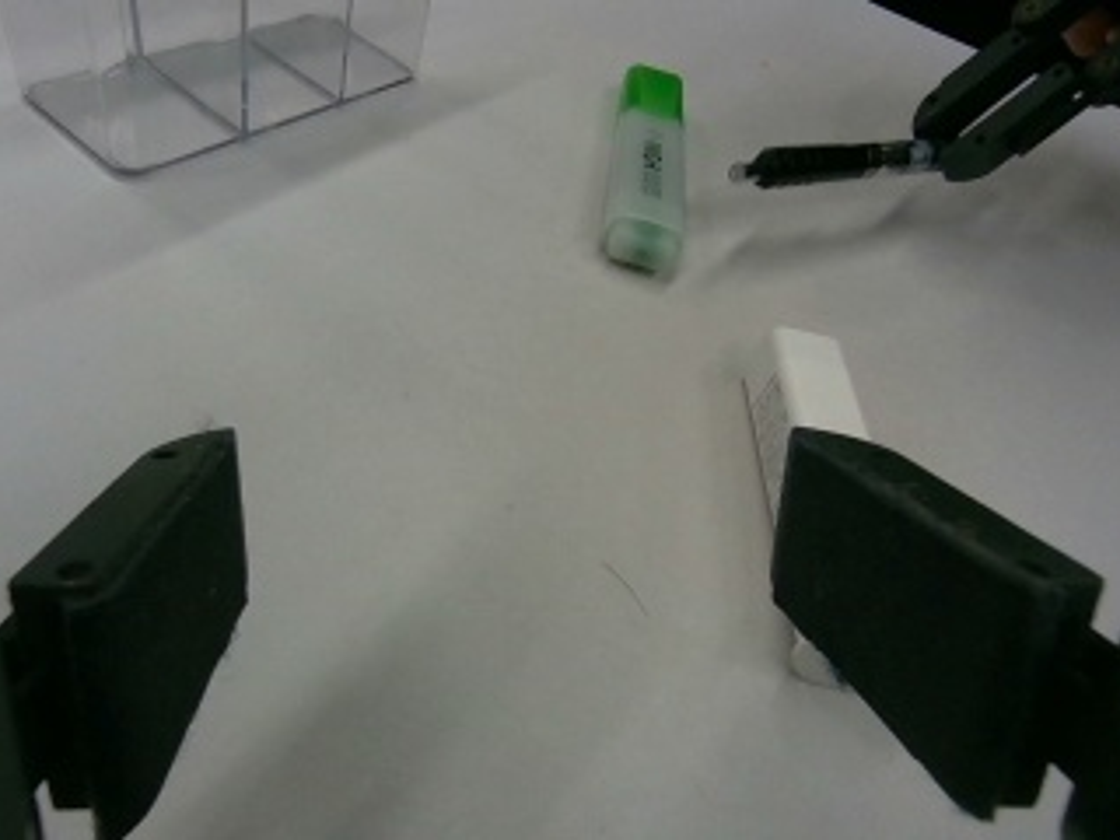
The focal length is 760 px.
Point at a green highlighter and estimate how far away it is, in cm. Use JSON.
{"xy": [645, 187], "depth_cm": 24.1}
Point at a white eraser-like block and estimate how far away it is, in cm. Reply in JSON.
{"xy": [799, 386], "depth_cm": 18.3}
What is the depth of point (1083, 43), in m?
0.246
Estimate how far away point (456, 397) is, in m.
0.188
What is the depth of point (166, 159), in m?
0.224
